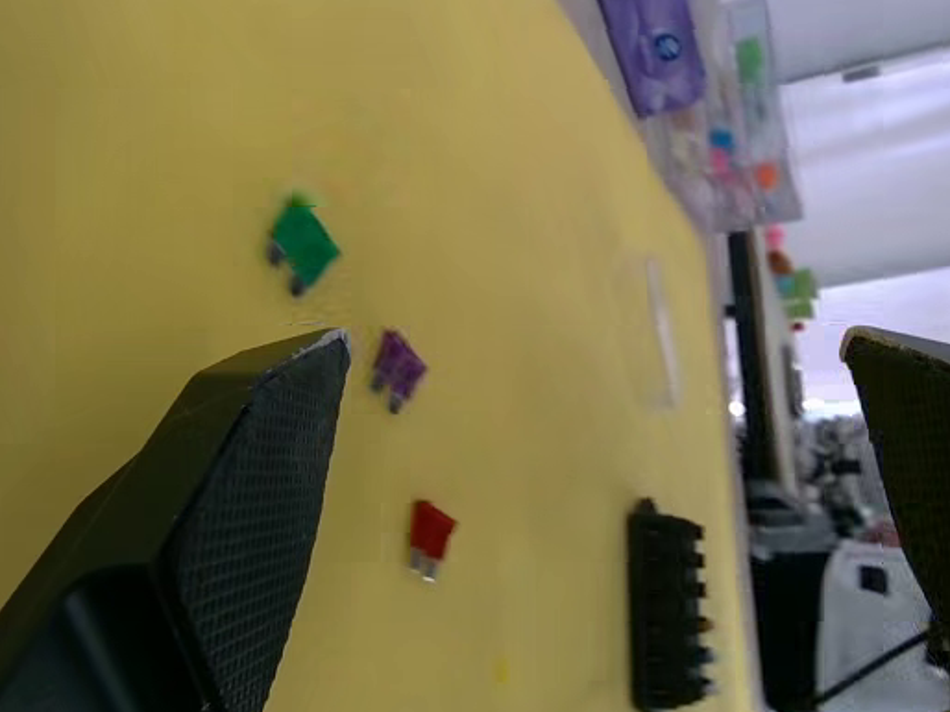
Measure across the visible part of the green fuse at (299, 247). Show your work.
Actual size ≈ 1.7 cm
Edges: (278, 216), (319, 275)
Apparent size = √((319 − 278)² + (275 − 216)²) = 72 px
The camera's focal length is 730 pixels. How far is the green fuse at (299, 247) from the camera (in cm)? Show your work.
Distance from the camera = focal length × actual size ÷ apparent size = 730 × 1.7 ÷ 72 = 17.2 cm
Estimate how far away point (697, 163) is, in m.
0.721
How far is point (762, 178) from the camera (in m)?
0.776
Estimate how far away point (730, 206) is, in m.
0.852
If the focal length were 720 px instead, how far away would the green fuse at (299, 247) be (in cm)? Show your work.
Distance from the camera = focal length × actual size ÷ apparent size = 720 × 1.7 ÷ 72 = 17.0 cm
